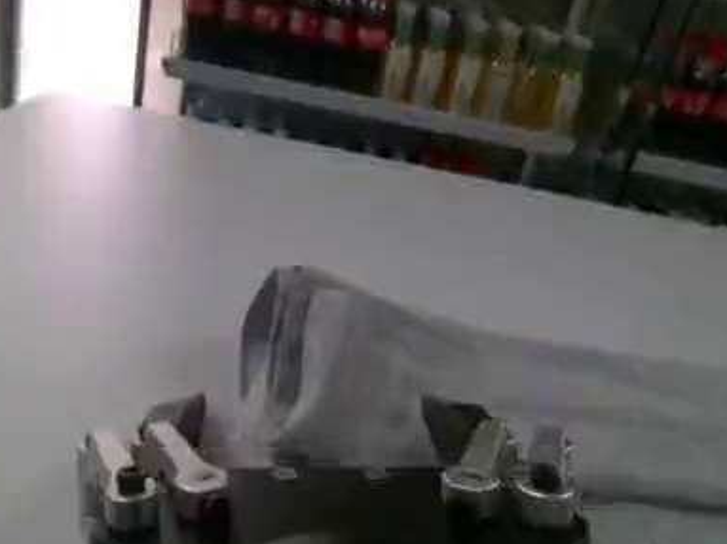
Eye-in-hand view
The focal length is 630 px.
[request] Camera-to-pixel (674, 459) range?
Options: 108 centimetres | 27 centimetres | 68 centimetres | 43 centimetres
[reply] 27 centimetres
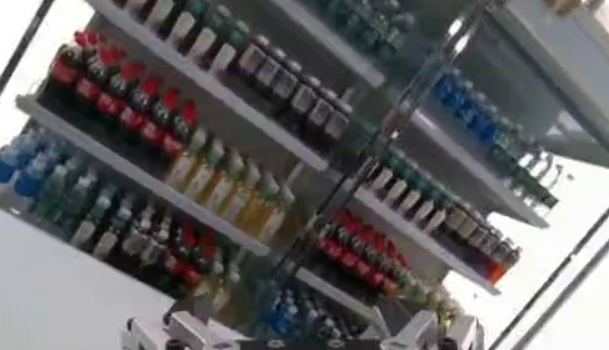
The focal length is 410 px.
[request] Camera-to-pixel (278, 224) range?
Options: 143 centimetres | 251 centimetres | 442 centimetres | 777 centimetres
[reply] 143 centimetres
